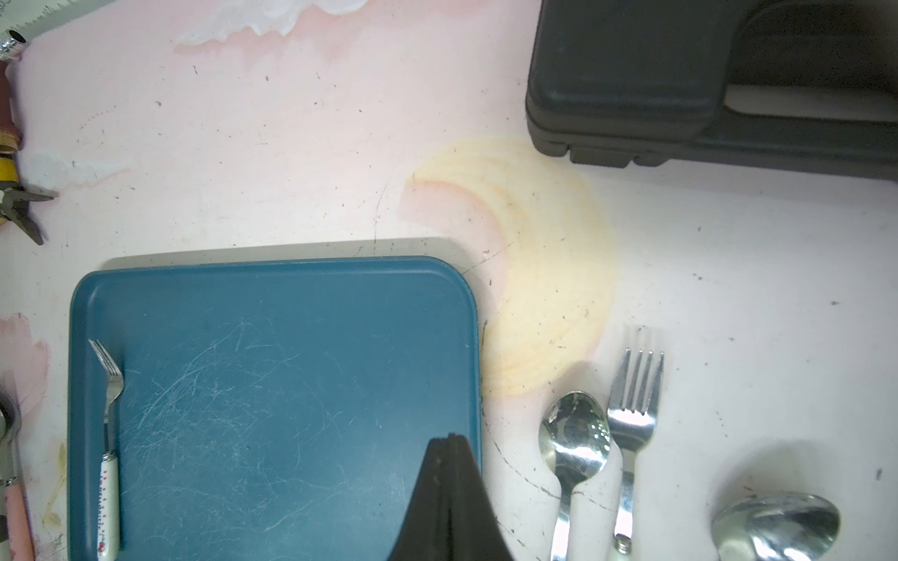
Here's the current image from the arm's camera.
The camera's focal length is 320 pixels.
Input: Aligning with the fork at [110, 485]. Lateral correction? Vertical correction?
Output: 11.5 in to the left; 7.4 in down
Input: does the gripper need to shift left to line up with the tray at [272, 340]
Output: yes
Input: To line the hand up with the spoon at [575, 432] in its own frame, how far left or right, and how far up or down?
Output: 2.5 in to the right; 1.9 in down
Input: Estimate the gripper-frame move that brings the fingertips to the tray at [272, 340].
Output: 5.2 in to the left; 2.3 in down; 5.0 in forward
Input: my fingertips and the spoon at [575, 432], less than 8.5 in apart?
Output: yes
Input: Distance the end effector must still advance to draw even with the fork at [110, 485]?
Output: 4.1 in
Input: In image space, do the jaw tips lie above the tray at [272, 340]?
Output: no
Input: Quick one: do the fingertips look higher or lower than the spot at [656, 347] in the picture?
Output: lower
